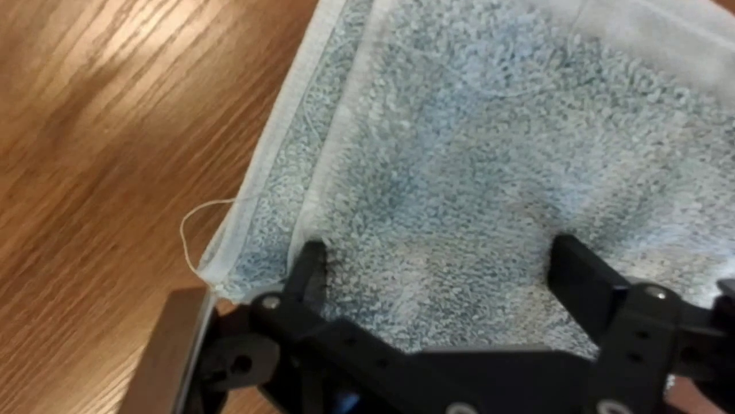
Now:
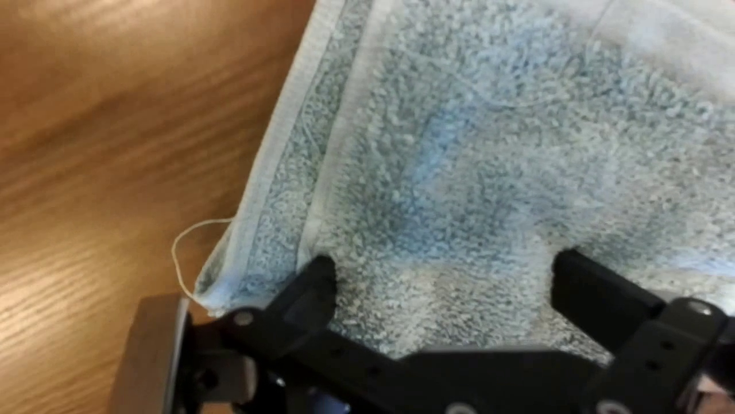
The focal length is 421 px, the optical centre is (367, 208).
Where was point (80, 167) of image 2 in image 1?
out of view
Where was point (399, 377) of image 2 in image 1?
on the gripper
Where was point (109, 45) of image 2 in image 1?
out of view
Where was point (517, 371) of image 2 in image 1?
on the gripper
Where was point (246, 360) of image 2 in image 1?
on the gripper
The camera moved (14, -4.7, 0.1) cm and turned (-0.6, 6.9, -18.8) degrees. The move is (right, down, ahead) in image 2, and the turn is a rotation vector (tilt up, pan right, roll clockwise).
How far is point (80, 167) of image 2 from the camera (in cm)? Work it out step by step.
Match in image 1: out of view, so can't triangulate
Estimated depth ≈ 13.9 cm
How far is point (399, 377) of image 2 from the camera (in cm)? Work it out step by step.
Match in image 1: it moves with the camera, so can't triangulate
Estimated depth ≈ 8.0 cm
